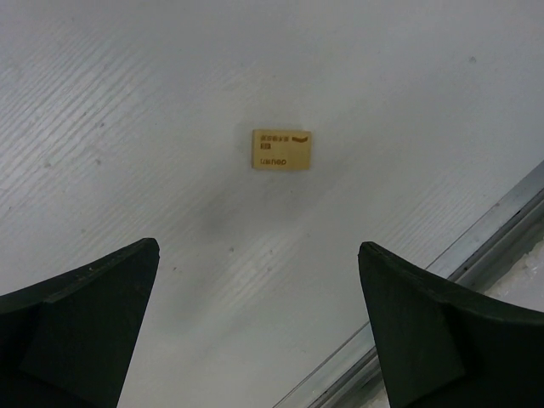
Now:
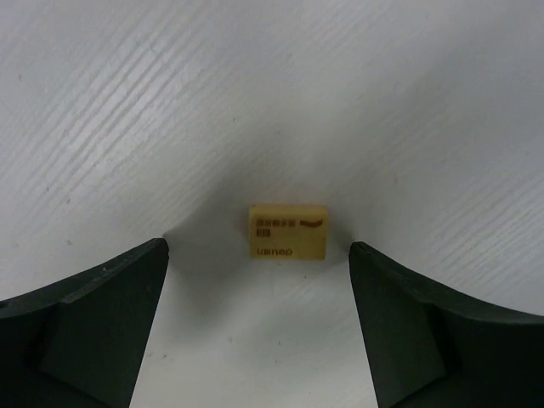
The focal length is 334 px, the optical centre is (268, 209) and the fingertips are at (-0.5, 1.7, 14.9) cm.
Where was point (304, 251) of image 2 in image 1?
[294, 161]
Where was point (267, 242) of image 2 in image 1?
[268, 154]
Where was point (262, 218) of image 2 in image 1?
[264, 135]
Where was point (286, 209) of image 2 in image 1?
[281, 130]
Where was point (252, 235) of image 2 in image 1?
[255, 150]
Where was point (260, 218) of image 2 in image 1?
[263, 135]
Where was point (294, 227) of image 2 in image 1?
[288, 142]
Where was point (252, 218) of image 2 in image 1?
[256, 136]
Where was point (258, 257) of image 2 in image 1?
[261, 166]
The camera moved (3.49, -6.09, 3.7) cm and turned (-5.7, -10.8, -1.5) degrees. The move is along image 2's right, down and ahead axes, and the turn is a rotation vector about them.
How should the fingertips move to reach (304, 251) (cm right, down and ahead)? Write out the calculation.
Match in image 1: (294, 161)
Lens distortion: small
Corrected for the turn = (294, 161) rotated by (5.7, 10.8, 1.5) degrees = (362, 126)
Shift in y = 126 - 251 = -125 px
Pixels from centre = 126 - 209 = -83 px
Depth = (focal length * move down - pixels from centre * move ahead) / shift = (334 * (-6.09) - (-83) * 3.7) / (-125) = (-2034.06 - (-307.1)) / (-125) = -1726.96 / (-125) = 13.8 cm
Right of the camera = (x - centre x) * depth / focal length = (304 - 268) * 13.8 / 334 = 1.5 cm
Down from the camera = (y - centre y) * depth / focal length = (251 - 209) * 13.8 / 334 = 1.7 cm
Offset = (right, down, depth) - fingertips = (1.5, 1.7, 13.8) - (-0.5, 1.7, 14.9) = (2.0, 0.0, -1.1) cm
Between the fingers? maybe
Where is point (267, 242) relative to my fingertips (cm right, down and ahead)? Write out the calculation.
Match in image 1: (268, 154)
Lens distortion: small
Corrected for the turn = (268, 154) rotated by (5.7, 10.8, 1.5) degrees = (334, 119)
Shift in y = 119 - 242 = -123 px
Pixels from centre = 119 - 209 = -90 px
Depth = (focal length * move down - pixels from centre * move ahead) / shift = (334 * (-6.09) - (-90) * 3.7) / (-123) = (-2034.06 - (-333)) / (-123) = -1701.06 / (-123) = 13.8 cm
Right of the camera = (x - centre x) * depth / focal length = (267 - 268) * 13.8 / 334 = 0.0 cm
Down from the camera = (y - centre y) * depth / focal length = (242 - 209) * 13.8 / 334 = 1.4 cm
Offset = (right, down, depth) - fingertips = (0.0, 1.4, 13.8) - (-0.5, 1.7, 14.9) = (0.5, -0.3, -1.1) cm
Between the fingers? maybe
